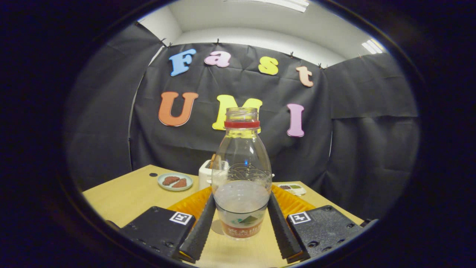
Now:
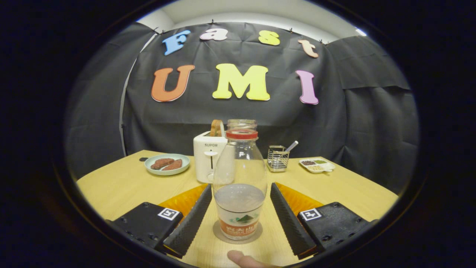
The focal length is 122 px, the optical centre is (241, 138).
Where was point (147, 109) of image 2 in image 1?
[154, 130]
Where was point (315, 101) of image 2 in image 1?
[301, 134]
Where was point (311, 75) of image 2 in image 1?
[302, 108]
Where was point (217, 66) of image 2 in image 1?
[218, 97]
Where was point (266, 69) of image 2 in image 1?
[261, 102]
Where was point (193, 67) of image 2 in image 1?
[197, 96]
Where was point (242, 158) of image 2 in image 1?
moved
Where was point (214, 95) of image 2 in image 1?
[213, 126]
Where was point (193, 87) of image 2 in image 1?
[196, 116]
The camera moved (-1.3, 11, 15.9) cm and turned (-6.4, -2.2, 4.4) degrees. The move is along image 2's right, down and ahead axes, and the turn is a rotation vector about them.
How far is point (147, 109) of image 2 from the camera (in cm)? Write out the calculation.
Same point in image 1: (154, 130)
Lens distortion: too large to triangulate
Depth by eye ≈ 61.3 cm
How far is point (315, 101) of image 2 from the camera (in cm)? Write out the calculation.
Same point in image 1: (301, 134)
Lens distortion: too large to triangulate
Depth by eye ≈ 70.2 cm
